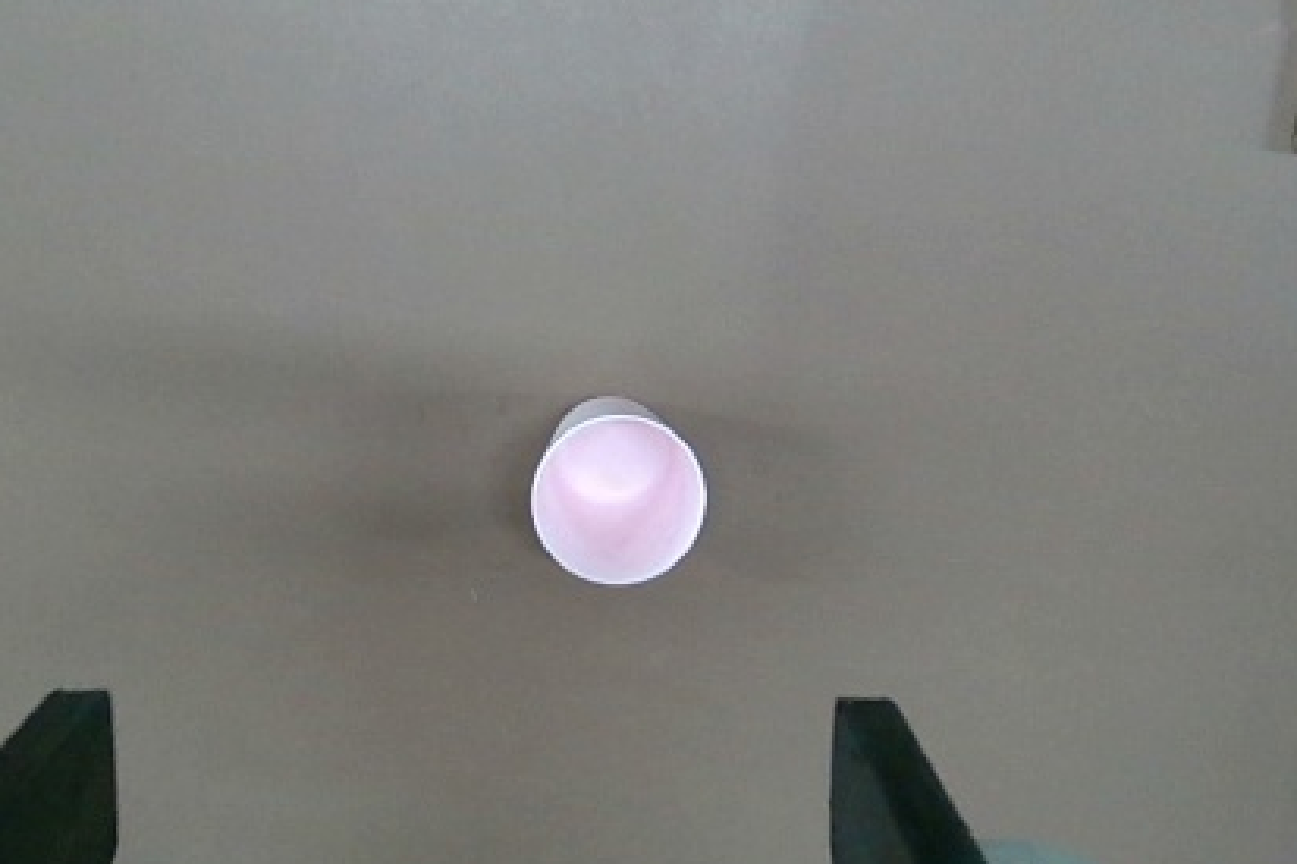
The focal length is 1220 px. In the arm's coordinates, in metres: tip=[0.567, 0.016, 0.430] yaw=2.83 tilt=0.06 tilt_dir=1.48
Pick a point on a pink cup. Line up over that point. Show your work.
Pink cup: at (620, 488)
Spot straight below the gripper: (524, 263)
Error right in the picture ≈ 0.046 m
Error up in the picture ≈ -0.113 m
Picture right, in the arm's axes = (cos(yaw), sin(yaw)) = (cos(2.83), sin(2.83)) = (-0.952, 0.307)
Picture up, in the arm's axes = (-sin(yaw), cos(yaw)) = (-0.307, -0.952)
Move = error right * picture right + error up * picture up = 0.046 * (-0.952, 0.307) + (-0.113) * (-0.307, -0.952) = (-0.009, 0.122) m
Goal = tip + move = (0.567, 0.016) + (-0.009, 0.122) = (0.558, 0.138) m
Distance to move = sqrt((-0.009)^2 + 0.122^2) = 0.122 m
Lined up already (within 0.02 m)? 0.122 >= 0.02, so no
